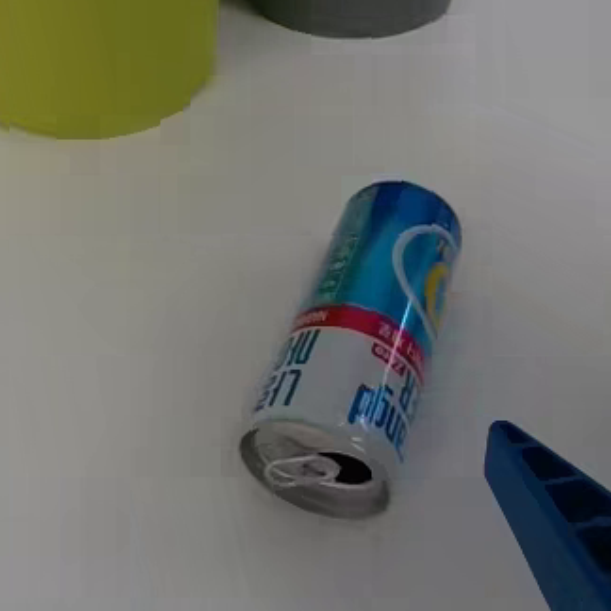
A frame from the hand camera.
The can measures 4.8 centimetres across.
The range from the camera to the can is 23.3 centimetres.
